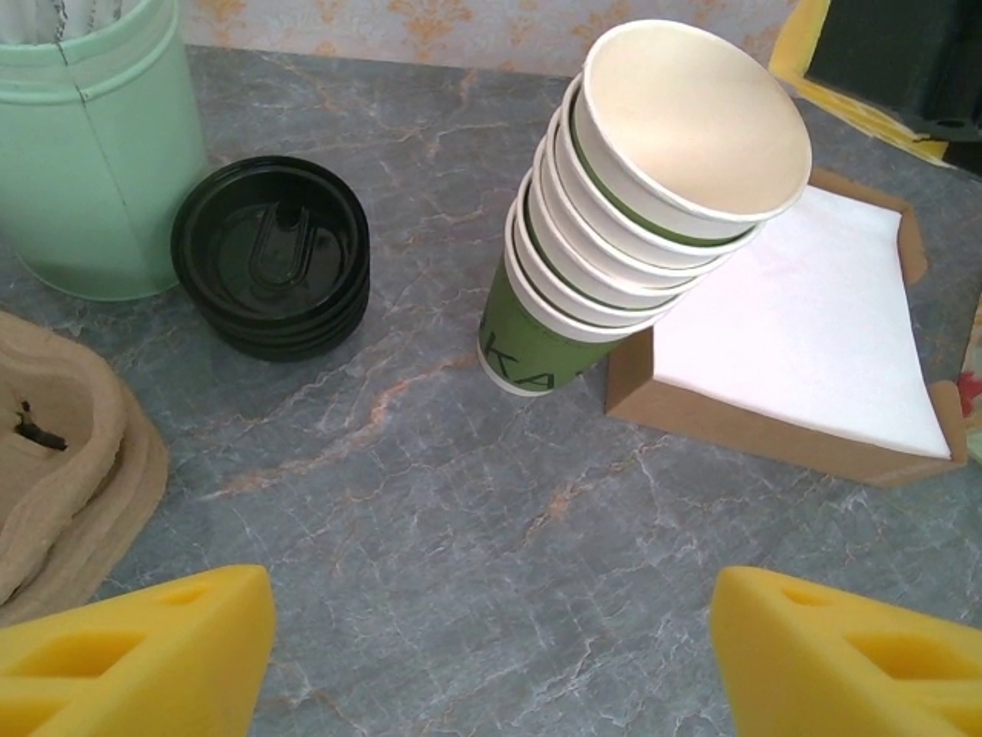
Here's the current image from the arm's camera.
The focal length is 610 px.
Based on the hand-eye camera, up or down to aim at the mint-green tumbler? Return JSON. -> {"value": "up"}
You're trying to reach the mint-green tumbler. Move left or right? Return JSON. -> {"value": "left"}
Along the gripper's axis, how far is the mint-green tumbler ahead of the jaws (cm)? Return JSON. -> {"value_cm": 17.5}
